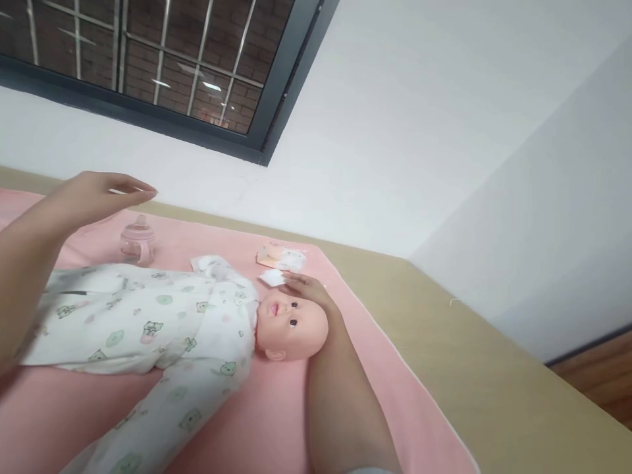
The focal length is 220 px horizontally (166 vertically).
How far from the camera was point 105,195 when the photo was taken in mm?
202

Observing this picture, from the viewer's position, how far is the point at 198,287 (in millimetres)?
277

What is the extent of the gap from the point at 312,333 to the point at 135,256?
0.35 meters

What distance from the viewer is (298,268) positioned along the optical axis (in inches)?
22.02

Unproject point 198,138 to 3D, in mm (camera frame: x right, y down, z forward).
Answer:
(-367, -411, 625)

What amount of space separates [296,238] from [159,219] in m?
0.49

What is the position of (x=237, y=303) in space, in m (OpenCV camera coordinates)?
(-0.105, 0.119, 0.277)

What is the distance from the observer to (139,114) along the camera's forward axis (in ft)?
1.83

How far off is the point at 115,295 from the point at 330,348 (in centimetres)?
30.5

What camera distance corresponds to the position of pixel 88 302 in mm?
220

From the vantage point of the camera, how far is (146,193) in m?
0.25

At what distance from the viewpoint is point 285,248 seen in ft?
1.92

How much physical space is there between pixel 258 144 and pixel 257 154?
1.61 inches

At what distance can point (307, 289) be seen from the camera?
0.43 meters

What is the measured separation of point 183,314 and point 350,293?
0.42 m

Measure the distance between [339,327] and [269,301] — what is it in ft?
0.47

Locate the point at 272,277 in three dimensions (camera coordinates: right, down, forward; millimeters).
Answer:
(-98, 119, 475)

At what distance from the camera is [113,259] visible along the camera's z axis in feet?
1.18
